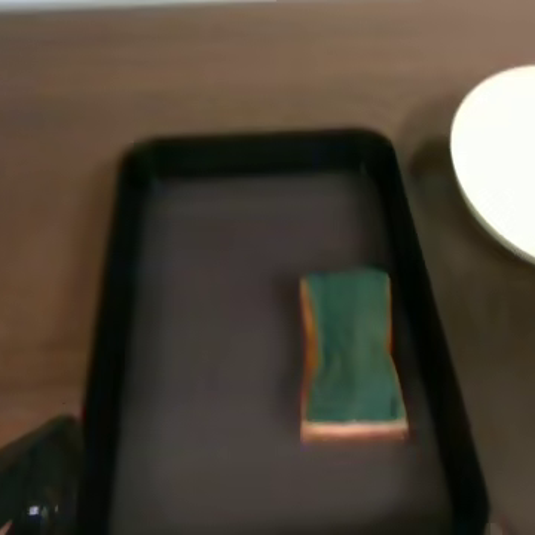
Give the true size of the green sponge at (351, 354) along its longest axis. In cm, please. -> 9.5 centimeters.
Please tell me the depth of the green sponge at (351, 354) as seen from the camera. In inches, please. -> 10.4 inches.
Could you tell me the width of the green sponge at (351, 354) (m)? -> 0.048 meters.
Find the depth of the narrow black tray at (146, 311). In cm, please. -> 29.9 centimeters.
